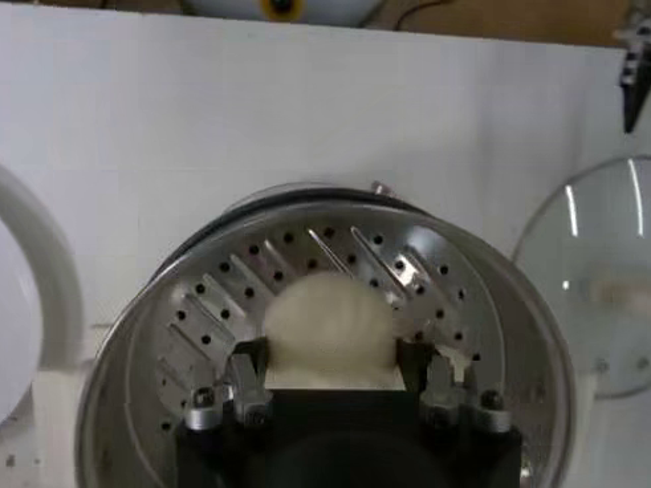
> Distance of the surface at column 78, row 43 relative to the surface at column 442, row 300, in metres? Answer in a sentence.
Going straight from the surface at column 442, row 300 to the surface at column 78, row 43 covers 0.379 m.
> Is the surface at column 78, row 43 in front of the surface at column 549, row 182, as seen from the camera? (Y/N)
Y
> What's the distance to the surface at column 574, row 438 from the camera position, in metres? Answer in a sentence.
The surface at column 574, row 438 appears at a camera distance of 0.275 m.
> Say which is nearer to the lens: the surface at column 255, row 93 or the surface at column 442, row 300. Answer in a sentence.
The surface at column 255, row 93 and the surface at column 442, row 300 differ in depth, and the closer of them is the surface at column 442, row 300.
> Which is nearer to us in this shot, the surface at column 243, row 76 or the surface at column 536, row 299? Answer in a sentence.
Out of the surface at column 243, row 76 and the surface at column 536, row 299, closest to the camera is the surface at column 536, row 299.
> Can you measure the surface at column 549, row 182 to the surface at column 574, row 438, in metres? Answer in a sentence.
The distance from the surface at column 549, row 182 to the surface at column 574, row 438 is 0.281 m.
